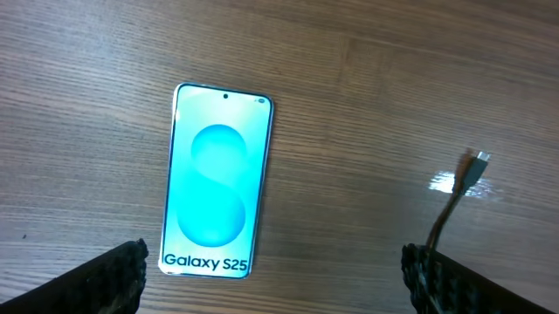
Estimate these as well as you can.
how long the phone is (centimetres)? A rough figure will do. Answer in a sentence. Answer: The actual length of the phone is close to 14 cm.
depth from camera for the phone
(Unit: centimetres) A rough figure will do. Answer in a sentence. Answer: From where the picture was taken, the phone is about 20 cm away.
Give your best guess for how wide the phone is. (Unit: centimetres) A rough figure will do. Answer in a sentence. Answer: In reality, the phone is 7 cm wide.
